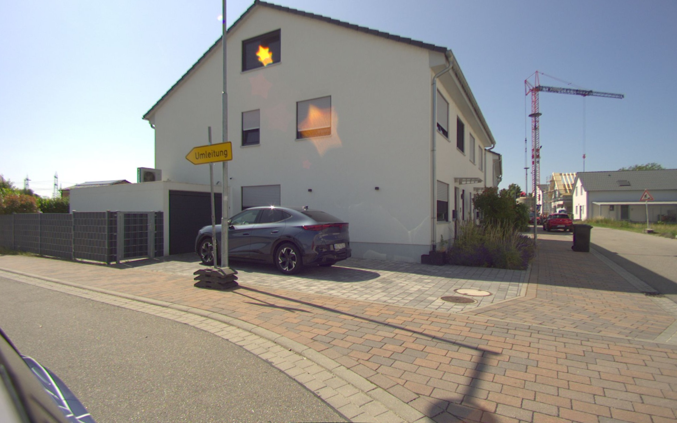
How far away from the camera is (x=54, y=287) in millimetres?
7200

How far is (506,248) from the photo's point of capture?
951cm

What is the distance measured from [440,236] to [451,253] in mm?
770

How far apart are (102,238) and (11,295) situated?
3691 mm

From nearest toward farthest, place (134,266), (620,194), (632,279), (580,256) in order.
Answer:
(632,279)
(134,266)
(580,256)
(620,194)

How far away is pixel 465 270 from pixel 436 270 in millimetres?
770

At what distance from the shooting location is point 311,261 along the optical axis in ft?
25.5

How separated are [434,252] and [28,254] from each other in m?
13.6

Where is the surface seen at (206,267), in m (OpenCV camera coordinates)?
(-3.36, 1.46, 9.30)

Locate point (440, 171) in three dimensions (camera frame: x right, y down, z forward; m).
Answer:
(3.40, -1.20, 11.17)

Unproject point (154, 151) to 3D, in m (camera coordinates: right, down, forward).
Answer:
(-8.29, -2.66, 16.33)

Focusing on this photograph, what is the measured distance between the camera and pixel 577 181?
188ft

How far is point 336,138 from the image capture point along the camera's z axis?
11632 mm

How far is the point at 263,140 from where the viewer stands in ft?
43.2

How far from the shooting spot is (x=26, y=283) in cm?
765

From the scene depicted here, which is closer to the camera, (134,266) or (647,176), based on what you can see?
(134,266)

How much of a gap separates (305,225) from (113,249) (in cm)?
607

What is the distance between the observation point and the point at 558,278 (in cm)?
779

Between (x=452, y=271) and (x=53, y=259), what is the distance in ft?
39.6

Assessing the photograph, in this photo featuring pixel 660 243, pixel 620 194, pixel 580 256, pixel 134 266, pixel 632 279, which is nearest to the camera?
pixel 632 279

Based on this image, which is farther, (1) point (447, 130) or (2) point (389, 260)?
(1) point (447, 130)

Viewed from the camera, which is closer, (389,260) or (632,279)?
(632,279)

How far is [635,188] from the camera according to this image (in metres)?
49.7
